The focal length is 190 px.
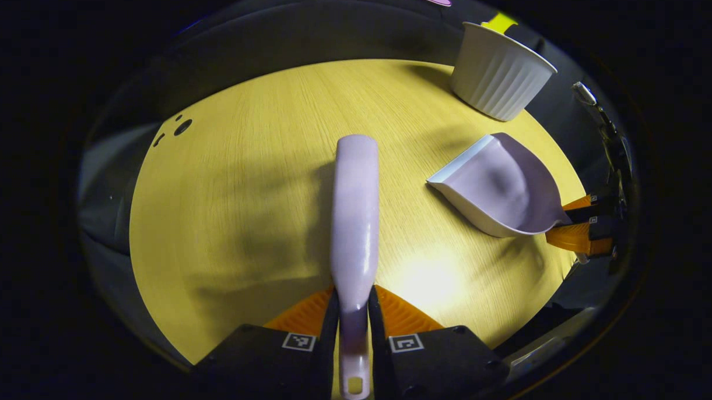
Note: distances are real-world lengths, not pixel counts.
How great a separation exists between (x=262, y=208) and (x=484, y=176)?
311mm

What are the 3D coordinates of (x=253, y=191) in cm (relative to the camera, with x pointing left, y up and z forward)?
(12.5, 1.2, 20.3)

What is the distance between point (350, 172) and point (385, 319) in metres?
0.123

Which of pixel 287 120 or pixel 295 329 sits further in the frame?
pixel 287 120

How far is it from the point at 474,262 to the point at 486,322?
4.51 inches

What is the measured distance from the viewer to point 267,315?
154mm

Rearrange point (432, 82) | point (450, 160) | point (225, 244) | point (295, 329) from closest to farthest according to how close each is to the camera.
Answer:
point (295, 329)
point (225, 244)
point (450, 160)
point (432, 82)

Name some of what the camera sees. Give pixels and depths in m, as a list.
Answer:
- desk (245, 184): 0.207 m
- broom (354, 212): 0.134 m

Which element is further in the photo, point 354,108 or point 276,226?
point 354,108

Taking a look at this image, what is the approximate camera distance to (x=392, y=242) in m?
0.195

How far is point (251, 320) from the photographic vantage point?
148mm

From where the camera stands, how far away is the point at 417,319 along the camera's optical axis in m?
0.083

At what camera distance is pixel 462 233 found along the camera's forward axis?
0.666 ft

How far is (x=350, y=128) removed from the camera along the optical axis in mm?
253

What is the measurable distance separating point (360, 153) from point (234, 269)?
0.199 metres

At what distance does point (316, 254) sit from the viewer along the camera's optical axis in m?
0.186

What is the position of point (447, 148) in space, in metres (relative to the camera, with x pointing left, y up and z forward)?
(-0.139, 0.090, 0.251)

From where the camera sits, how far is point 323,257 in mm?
185
